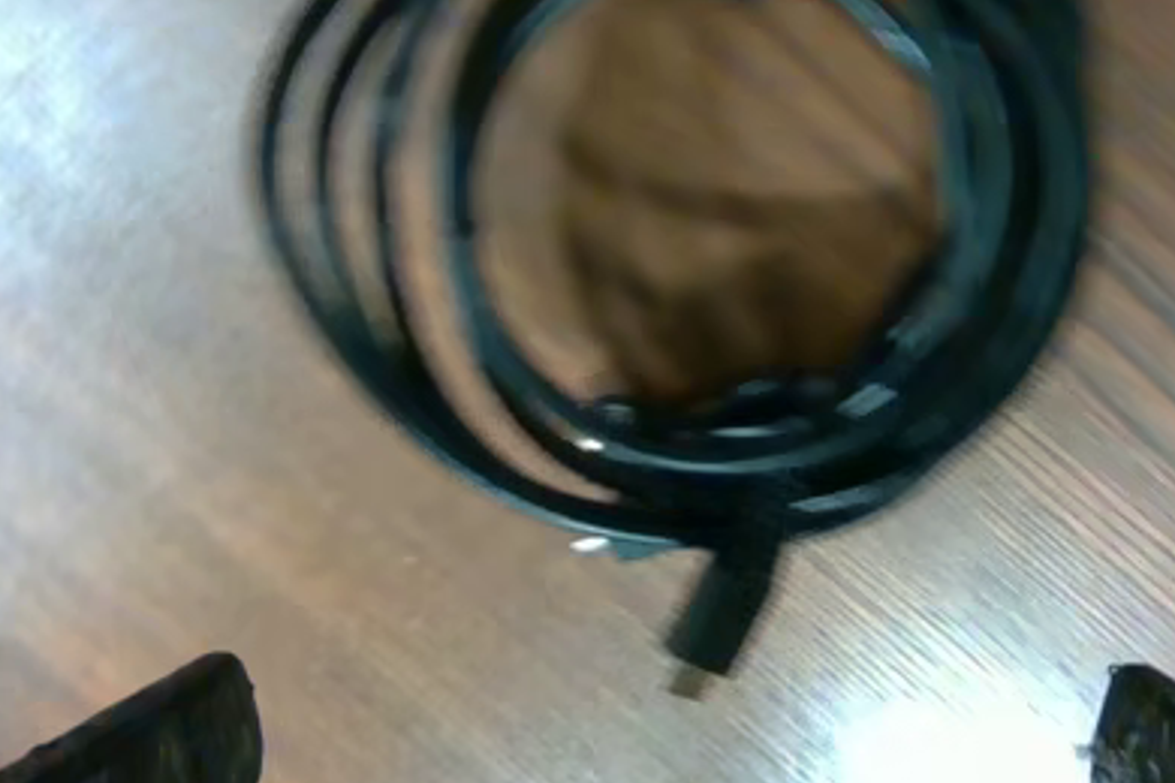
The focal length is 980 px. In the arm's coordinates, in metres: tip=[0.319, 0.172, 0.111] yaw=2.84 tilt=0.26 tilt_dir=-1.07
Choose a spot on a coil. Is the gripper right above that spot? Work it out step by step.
Coil: pixel (721, 438)
Where the gripper would land: (774, 450)
Error right in the image ≈ -0.010 m
Error up in the image ≈ 0.001 m
Image right, in the arm's axes = (cos(yaw), sin(yaw)) = (cos(2.84), sin(2.84)) = (-0.955, 0.297)
Image up, in the arm's axes = (-sin(yaw), cos(yaw)) = (-0.297, -0.955)
Move = error right × image right + error up × image up = -0.010 × (-0.955, 0.297) + 0.001 × (-0.297, -0.955) = (0.009, -0.004) m
Goal = tip + move = (0.319, 0.172) + (0.009, -0.004) = (0.328, 0.168) m
Distance to move = √(0.009² + (-0.004)²) = 0.010 m
Lined up (within 0.02 m)? 0.010 < 0.02, so yes
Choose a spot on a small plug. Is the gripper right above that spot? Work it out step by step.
Small plug: pixel (715, 624)
Where the gripper would land: (774, 450)
Error right in the image ≈ -0.008 m
Error up in the image ≈ -0.029 m
Image right, in the arm's axes = (cos(yaw), sin(yaw)) = (cos(2.84), sin(2.84)) = (-0.955, 0.297)
Image up, in the arm's axes = (-sin(yaw), cos(yaw)) = (-0.297, -0.955)
Move = error right × image right + error up × image up = -0.008 × (-0.955, 0.297) + (-0.029) × (-0.297, -0.955) = (0.016, 0.025) m
Goal = tip + move = (0.319, 0.172) + (0.016, 0.025) = (0.335, 0.197) m
Distance to move = √(0.016² + 0.025²) = 0.030 m
Lined up (within 0.02 m)? 0.030 ≥ 0.02, so no
